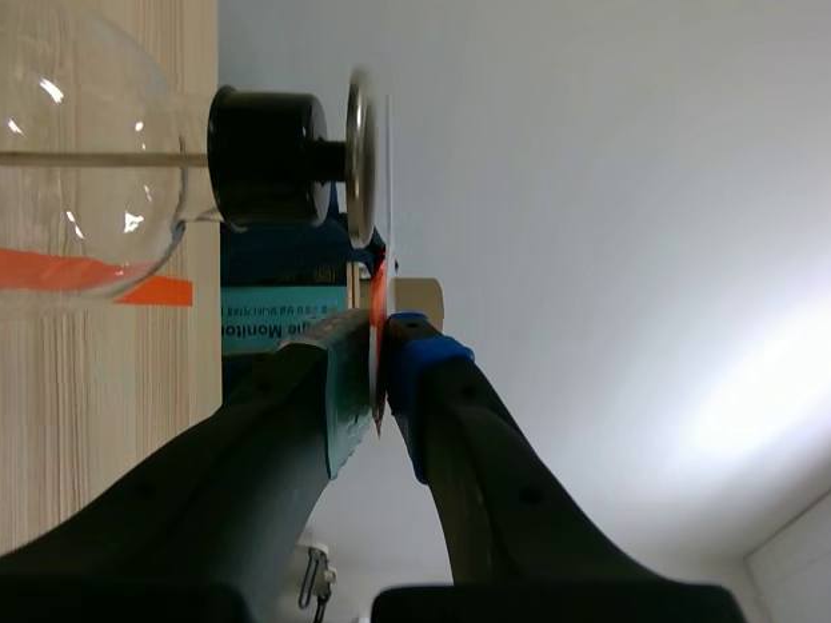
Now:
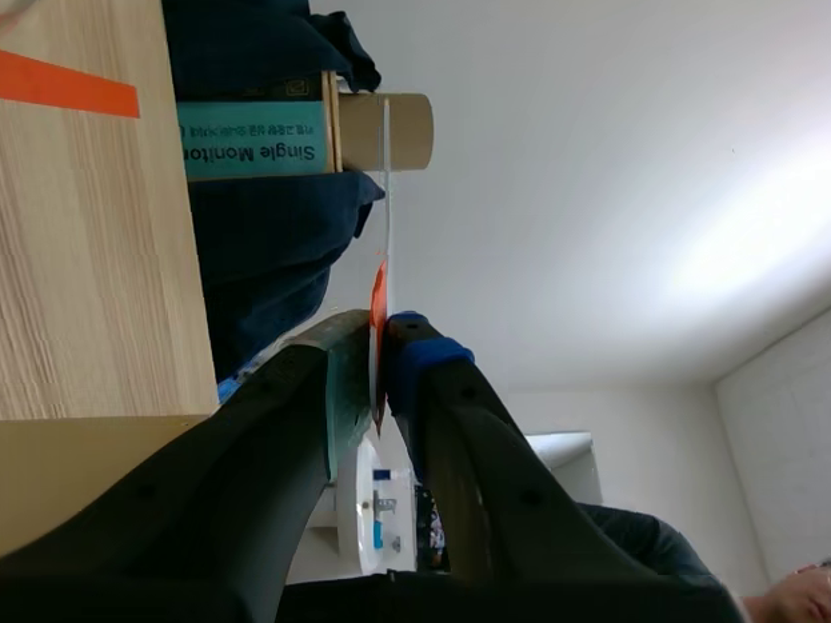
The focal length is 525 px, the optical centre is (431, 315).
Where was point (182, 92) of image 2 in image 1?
[226, 280]
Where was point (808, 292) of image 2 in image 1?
[828, 454]
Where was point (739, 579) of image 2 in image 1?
out of view
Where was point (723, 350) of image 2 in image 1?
[750, 516]
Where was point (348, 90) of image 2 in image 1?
[368, 275]
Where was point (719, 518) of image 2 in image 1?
out of view
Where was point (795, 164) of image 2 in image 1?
[786, 330]
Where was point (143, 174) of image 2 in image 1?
[187, 353]
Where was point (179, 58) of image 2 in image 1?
[227, 253]
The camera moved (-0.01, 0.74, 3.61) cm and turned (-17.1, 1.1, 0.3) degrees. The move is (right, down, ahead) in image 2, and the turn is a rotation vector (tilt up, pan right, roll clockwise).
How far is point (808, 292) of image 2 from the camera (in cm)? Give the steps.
Same point in image 1: (828, 454)
Lens distortion: small
With the camera's turn undone = (828, 454) rotated by (17.1, -1.1, -0.3) degrees = (800, 291)
Shift in x = 800 - 808 = -8 px, too small to triangulate
Estimated depth ≈ 169.8 cm
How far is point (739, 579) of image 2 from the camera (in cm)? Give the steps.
Same point in image 1: out of view, so can't triangulate
Estimated depth ≈ 218.6 cm
